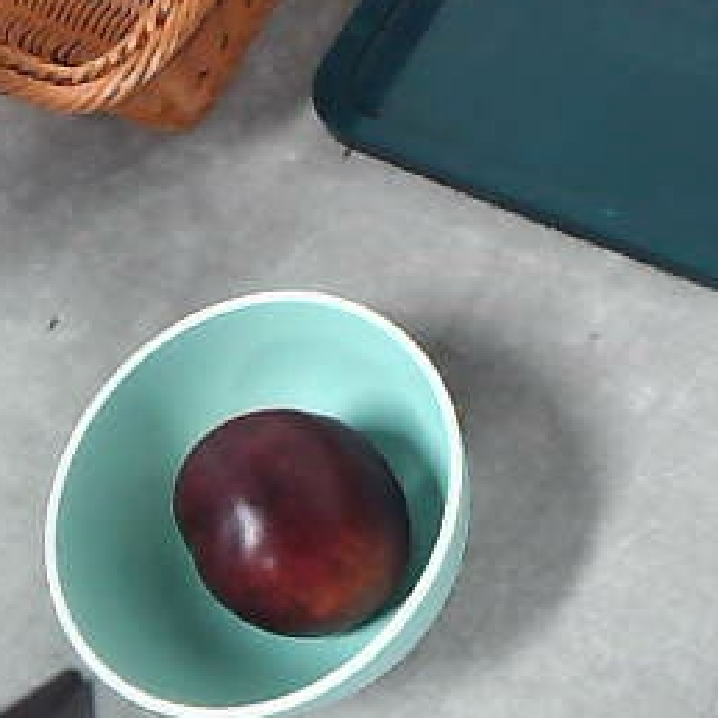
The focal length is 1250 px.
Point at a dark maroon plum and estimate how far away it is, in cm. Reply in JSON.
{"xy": [288, 505], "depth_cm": 32.3}
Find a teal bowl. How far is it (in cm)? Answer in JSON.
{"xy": [146, 624], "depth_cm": 34.6}
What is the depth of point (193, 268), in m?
0.439
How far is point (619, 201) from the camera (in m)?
0.389
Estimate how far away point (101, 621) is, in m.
0.335
